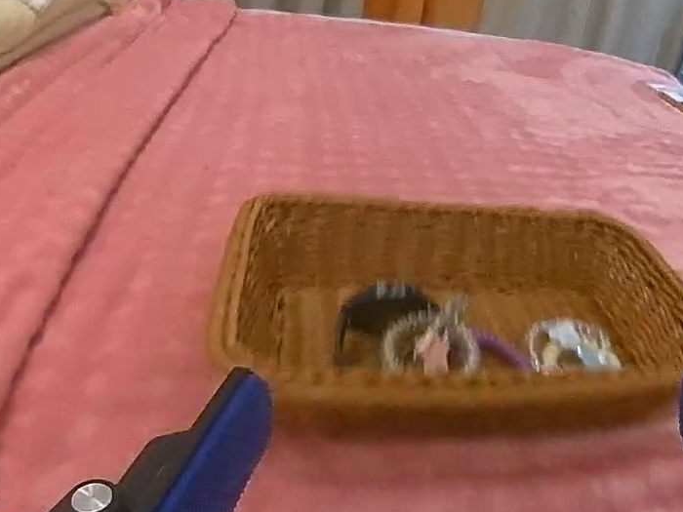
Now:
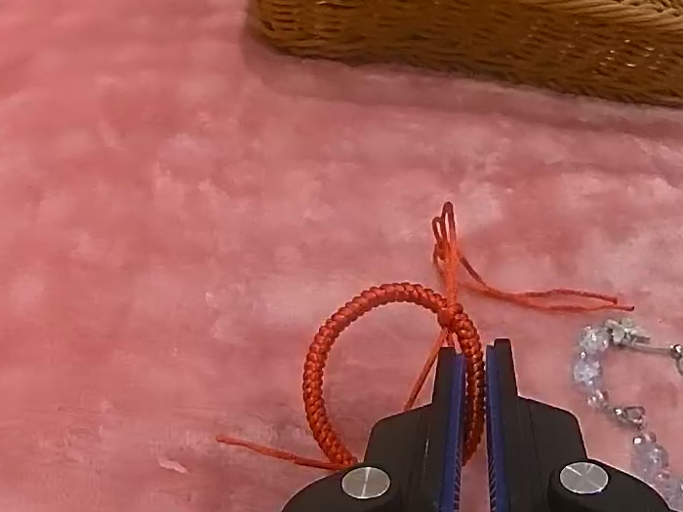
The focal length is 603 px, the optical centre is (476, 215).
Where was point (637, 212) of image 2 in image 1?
out of view
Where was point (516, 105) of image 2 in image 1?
[479, 465]
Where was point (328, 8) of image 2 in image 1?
[308, 408]
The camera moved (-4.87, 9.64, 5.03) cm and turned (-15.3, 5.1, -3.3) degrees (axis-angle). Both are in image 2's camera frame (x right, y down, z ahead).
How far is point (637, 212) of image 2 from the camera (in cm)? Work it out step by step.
Same point in image 1: out of view, so can't triangulate
Estimated depth ≈ 23.1 cm
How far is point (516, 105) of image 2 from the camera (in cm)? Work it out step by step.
Same point in image 1: (479, 465)
Lens distortion: too large to triangulate
Estimated depth ≈ 26.6 cm
